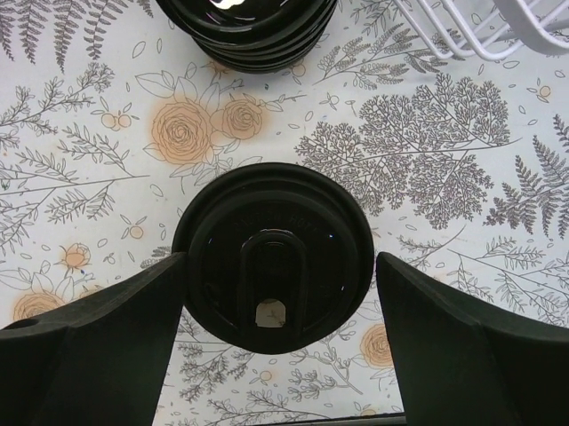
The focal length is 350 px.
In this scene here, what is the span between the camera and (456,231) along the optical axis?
25.8cm

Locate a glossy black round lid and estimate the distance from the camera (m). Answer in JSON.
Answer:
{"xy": [272, 257], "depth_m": 0.141}

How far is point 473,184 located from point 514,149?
0.122 feet

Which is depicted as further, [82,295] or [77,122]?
[82,295]

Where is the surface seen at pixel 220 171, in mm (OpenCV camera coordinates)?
(-44, -31, 240)

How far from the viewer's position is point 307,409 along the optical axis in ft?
0.931

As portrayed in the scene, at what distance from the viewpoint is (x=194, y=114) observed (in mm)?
231

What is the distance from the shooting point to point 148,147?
23.4 cm

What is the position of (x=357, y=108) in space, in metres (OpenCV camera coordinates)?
(0.049, -0.073, 0.236)

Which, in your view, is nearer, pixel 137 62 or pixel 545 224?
pixel 137 62

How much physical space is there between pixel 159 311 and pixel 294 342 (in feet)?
0.205

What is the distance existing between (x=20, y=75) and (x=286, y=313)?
226mm

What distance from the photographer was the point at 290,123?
236 mm

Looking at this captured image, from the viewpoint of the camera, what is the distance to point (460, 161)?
0.813 ft

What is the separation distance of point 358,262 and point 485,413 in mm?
77

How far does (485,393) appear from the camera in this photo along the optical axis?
6.9 centimetres

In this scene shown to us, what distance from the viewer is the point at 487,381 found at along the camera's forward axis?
0.068 m

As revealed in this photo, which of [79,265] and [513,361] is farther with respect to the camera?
[79,265]
